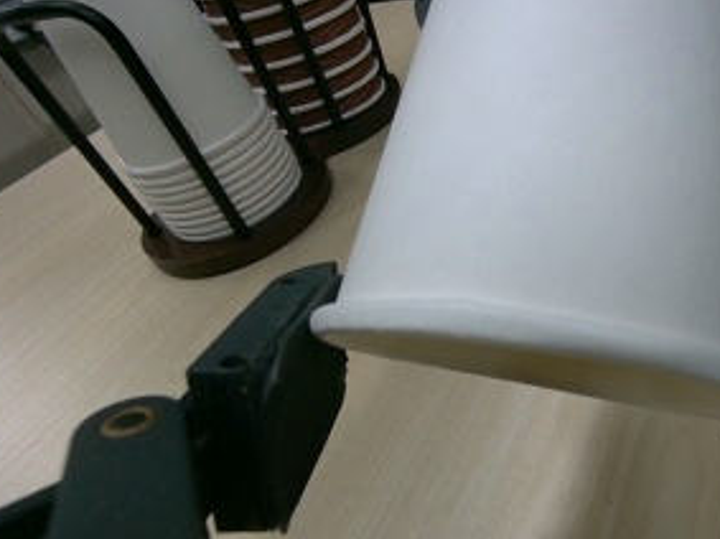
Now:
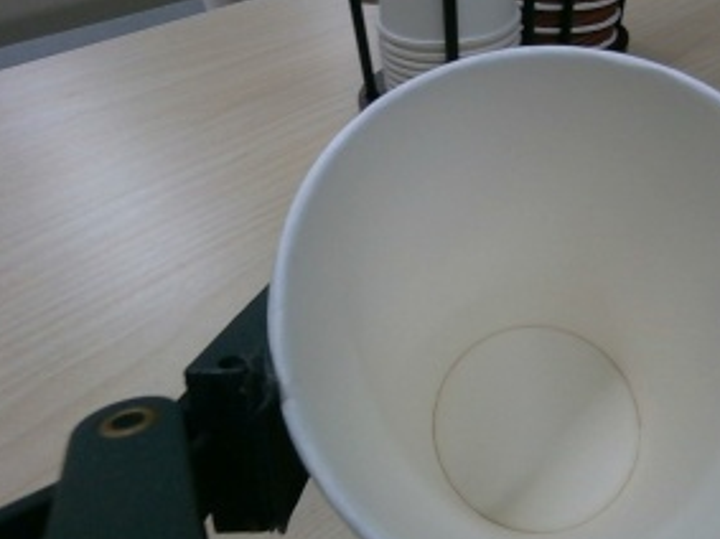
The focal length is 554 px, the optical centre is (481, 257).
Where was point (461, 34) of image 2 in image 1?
[201, 144]
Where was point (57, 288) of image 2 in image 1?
out of view
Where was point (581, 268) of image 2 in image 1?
hidden
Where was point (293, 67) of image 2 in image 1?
[75, 234]
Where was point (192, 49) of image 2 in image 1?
out of view
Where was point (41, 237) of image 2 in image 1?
out of view
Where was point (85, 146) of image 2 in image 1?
out of view
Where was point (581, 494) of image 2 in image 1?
out of view
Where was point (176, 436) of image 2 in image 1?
on the gripper
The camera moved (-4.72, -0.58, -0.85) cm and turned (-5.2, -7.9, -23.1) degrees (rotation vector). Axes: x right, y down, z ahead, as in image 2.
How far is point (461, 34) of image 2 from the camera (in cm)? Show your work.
Match in image 1: (201, 144)
Lens distortion: small
With the camera's turn undone = (201, 144) rotated by (5.2, 7.9, 23.1) degrees = (356, 14)
Parallax in x = 356 - 461 = -105 px
Pixels from centre = 356 - 481 = -125 px
Depth = (focal length × move right - pixels from centre × move ahead) / parallax = (554 × (-4.72) - (-125) × (-0.85)) / (-105) = (-2614.88 - 106.25) / (-105) = -2721.13 / (-105) = 25.9 cm
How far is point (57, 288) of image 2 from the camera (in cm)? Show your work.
Match in image 1: out of view, so can't triangulate
Depth by eye ≈ 23.1 cm
